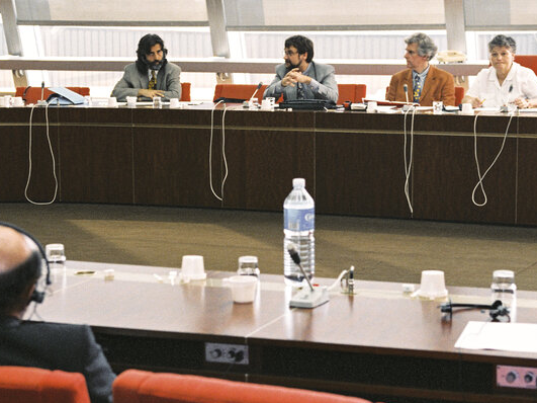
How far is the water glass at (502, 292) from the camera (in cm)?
334.4
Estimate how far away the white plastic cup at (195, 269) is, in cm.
368.6
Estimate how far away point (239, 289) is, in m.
3.326
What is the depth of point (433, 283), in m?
3.365
